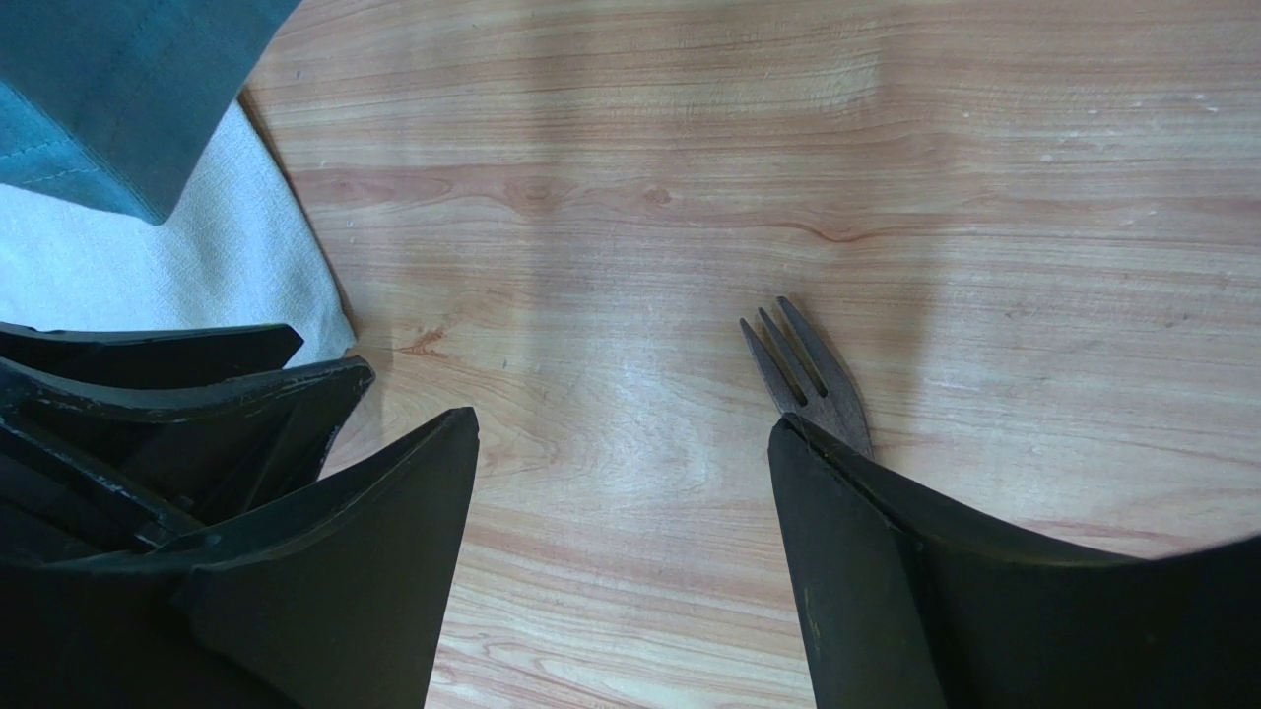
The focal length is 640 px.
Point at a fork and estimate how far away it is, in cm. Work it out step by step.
Location: (821, 397)
Edges: (776, 406), (842, 368)
Span in the image = √((842 - 776)² + (406 - 368)²) = 76 px
Physical span ≈ 2.4 cm
Depth = focal length × physical span / span in the image = 640 × 2.4 / 76 = 20.2 cm
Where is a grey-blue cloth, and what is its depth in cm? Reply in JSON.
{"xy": [124, 70], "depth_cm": 13.0}
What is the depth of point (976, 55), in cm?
17.7
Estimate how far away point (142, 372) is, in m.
0.21
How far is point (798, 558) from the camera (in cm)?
12.4
